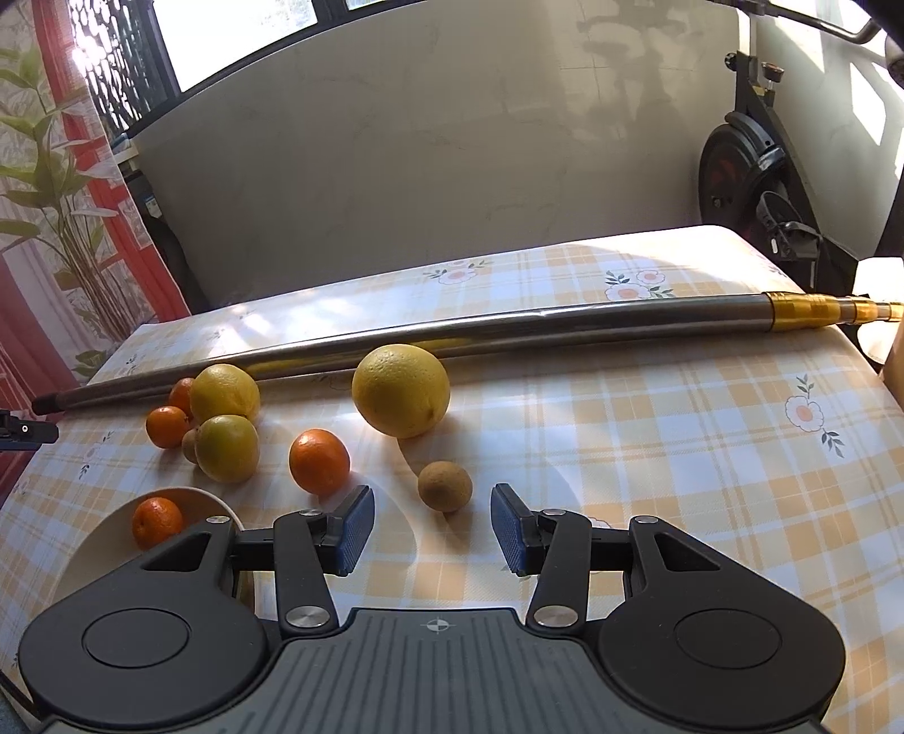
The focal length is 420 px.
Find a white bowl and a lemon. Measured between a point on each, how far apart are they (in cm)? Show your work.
White bowl: pixel (108, 546), depth ≈ 22.4 cm
Lemon: pixel (400, 385), depth ≈ 23.1 cm
Gap across the image ≈ 24.6 cm
Depth gap = 23.1 - 22.4 = 0.7 cm
Total distance = √(gap across the image² + depth gap²) = √(24.6² + 0.7²) = 24.6 cm
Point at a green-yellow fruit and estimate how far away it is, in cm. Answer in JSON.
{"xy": [227, 449], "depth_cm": 24.7}
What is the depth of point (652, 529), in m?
0.08
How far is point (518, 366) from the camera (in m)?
0.29
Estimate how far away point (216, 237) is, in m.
1.49
